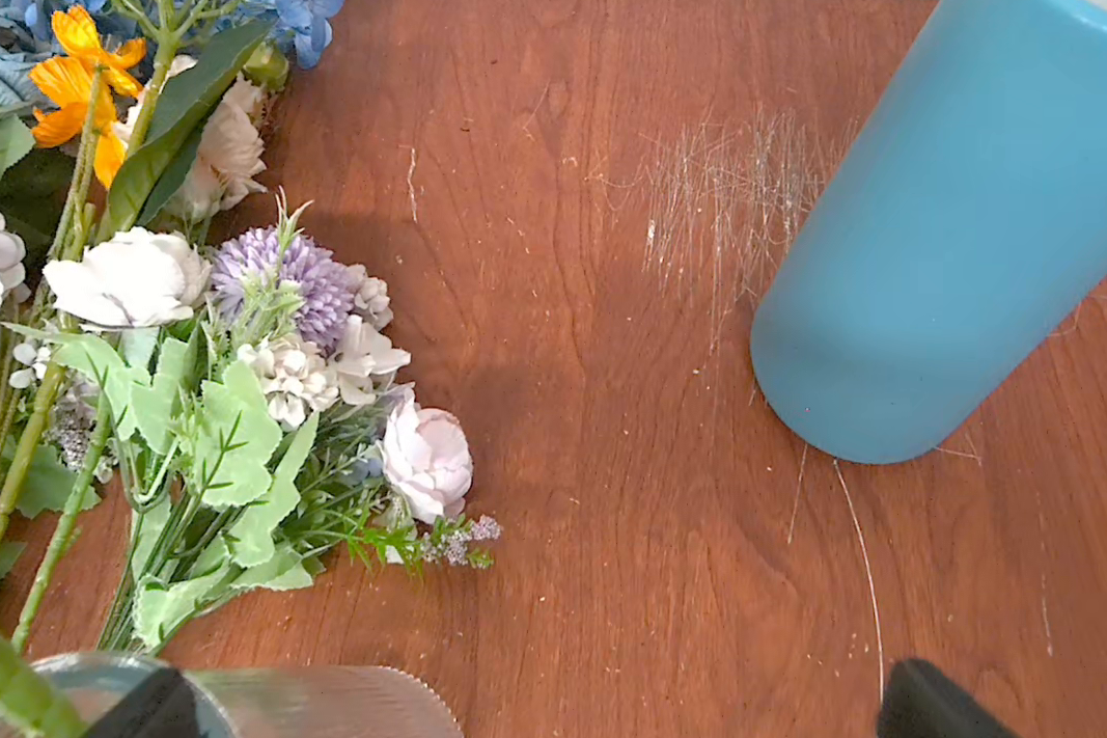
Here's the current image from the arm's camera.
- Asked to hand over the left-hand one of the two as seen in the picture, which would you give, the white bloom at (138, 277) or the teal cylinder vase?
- The white bloom.
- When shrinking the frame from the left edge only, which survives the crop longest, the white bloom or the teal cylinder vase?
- The teal cylinder vase.
